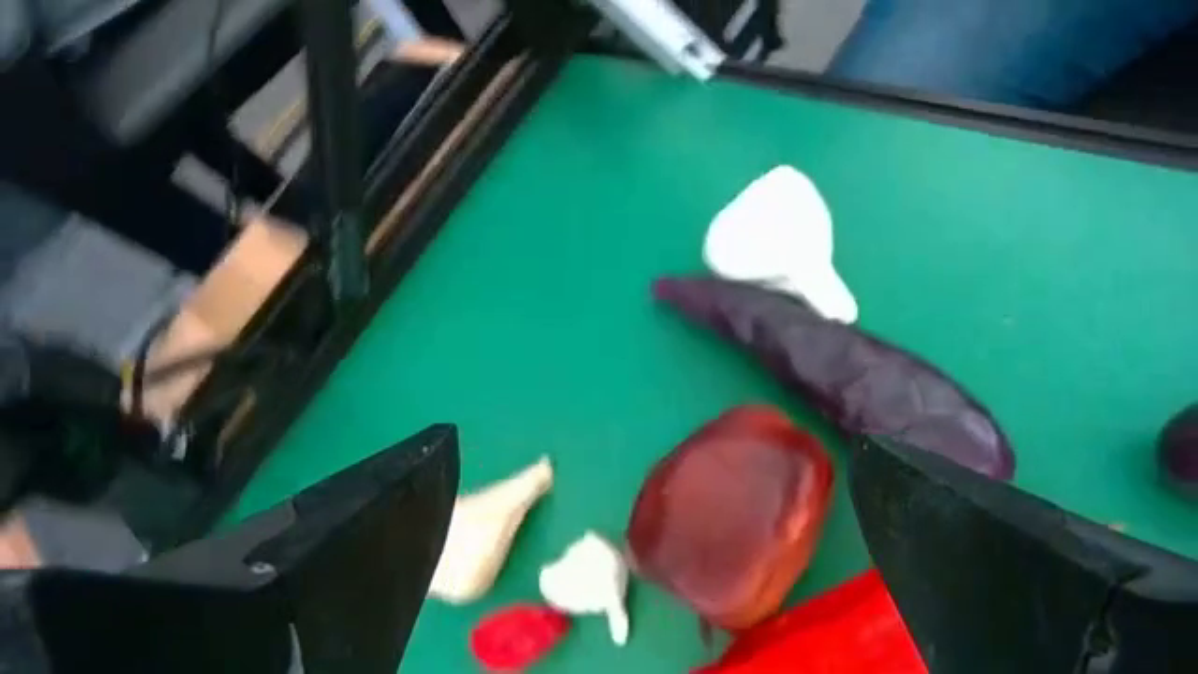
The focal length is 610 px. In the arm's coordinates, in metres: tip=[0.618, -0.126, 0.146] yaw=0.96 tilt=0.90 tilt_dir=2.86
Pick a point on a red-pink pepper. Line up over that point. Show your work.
Red-pink pepper: pixel (845, 633)
Spot straight below the gripper: (760, 540)
Error right in the image ~ 0.020 m
Error up in the image ~ -0.026 m
Image right, in the arm's axes = (cos(yaw), sin(yaw)) = (cos(0.96), sin(0.96)) = (0.574, 0.819)
Image up, in the arm's axes = (-sin(yaw), cos(yaw)) = (-0.819, 0.574)
Move = error right * image right + error up * image up = 0.020 * (0.574, 0.819) + (-0.026) * (-0.819, 0.574) = (0.033, 0.001) m
Target = tip + move = (0.618, -0.126) + (0.033, 0.001) = (0.651, -0.125) m
Length of the move = sqrt(0.033**2 + 0.001**2) = 0.033 m
Already lined up (within 0.02 m)? 0.033 >= 0.02, so no
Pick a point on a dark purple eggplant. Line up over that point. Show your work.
Dark purple eggplant: pixel (837, 367)
Spot straight below the gripper: (760, 540)
Error right in the image ~ 0.033 m
Error up in the image ~ 0.062 m
Image right, in the arm's axes = (cos(yaw), sin(yaw)) = (cos(0.96), sin(0.96)) = (0.574, 0.819)
Image up, in the arm's axes = (-sin(yaw), cos(yaw)) = (-0.819, 0.574)
Move = error right * image right + error up * image up = 0.033 * (0.574, 0.819) + 0.062 * (-0.819, 0.574) = (-0.032, 0.063) m
Target = tip + move = (0.618, -0.126) + (-0.032, 0.063) = (0.586, -0.063) m
Length of the move = sqrt((-0.032)**2 + 0.063**2) = 0.071 m
Already lined up (within 0.02 m)? 0.071 >= 0.02, so no
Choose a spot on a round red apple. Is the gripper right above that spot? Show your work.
Round red apple: pixel (732, 519)
Spot straight below the gripper: (760, 540)
Error right in the image ~ -0.007 m
Error up in the image ~ 0.007 m
Image right, in the arm's axes = (cos(yaw), sin(yaw)) = (cos(0.96), sin(0.96)) = (0.574, 0.819)
Image up, in the arm's axes = (-sin(yaw), cos(yaw)) = (-0.819, 0.574)
Move = error right * image right + error up * image up = -0.007 * (0.574, 0.819) + 0.007 * (-0.819, 0.574) = (-0.010, -0.002) m
Target = tip + move = (0.618, -0.126) + (-0.010, -0.002) = (0.608, -0.128) m
Length of the move = sqrt((-0.010)**2 + (-0.002)**2) = 0.010 m
Lined up (within 0.02 m)? 0.010 < 0.02, so yes
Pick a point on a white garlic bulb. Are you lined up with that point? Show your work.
White garlic bulb: pixel (781, 238)
Spot straight below the gripper: (760, 540)
Error right in the image ~ 0.021 m
Error up in the image ~ 0.120 m
Image right, in the arm's axes = (cos(yaw), sin(yaw)) = (cos(0.96), sin(0.96)) = (0.574, 0.819)
Image up, in the arm's axes = (-sin(yaw), cos(yaw)) = (-0.819, 0.574)
Move = error right * image right + error up * image up = 0.021 * (0.574, 0.819) + 0.120 * (-0.819, 0.574) = (-0.086, 0.086) m
Target = tip + move = (0.618, -0.126) + (-0.086, 0.086) = (0.532, -0.040) m
Length of the move = sqrt((-0.086)**2 + 0.086**2) = 0.122 m
Lined up (within 0.02 m)? 0.122 >= 0.02, so no
